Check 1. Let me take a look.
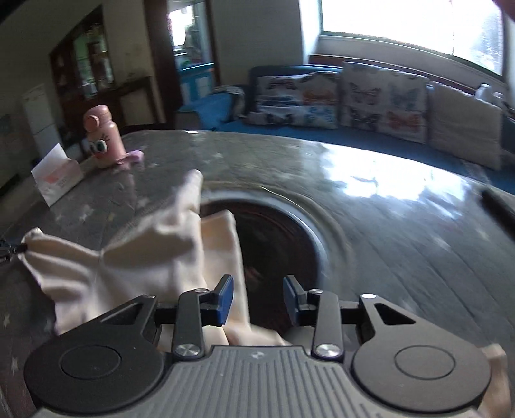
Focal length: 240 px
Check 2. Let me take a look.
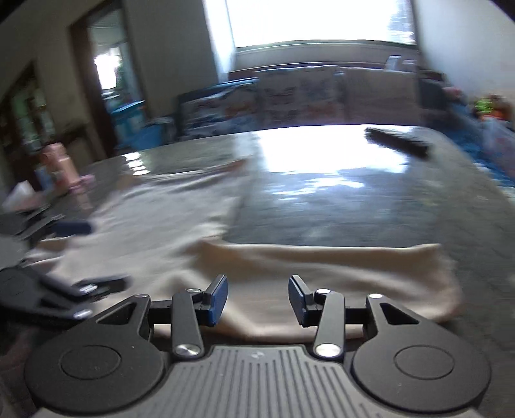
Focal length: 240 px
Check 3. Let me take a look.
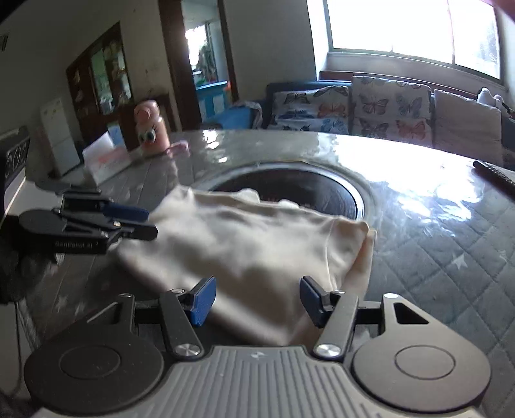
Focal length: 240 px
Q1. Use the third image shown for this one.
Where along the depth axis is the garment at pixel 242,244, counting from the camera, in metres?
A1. 0.22

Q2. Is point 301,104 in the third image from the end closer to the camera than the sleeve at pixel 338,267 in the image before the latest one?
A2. no

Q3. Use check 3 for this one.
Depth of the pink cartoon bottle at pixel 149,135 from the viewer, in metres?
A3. 0.55

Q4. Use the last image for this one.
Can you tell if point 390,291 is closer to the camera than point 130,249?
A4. yes

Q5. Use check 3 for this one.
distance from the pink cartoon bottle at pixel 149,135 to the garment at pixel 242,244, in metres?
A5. 0.49

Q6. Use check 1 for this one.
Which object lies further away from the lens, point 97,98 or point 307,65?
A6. point 97,98

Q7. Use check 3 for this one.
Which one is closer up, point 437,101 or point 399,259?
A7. point 399,259

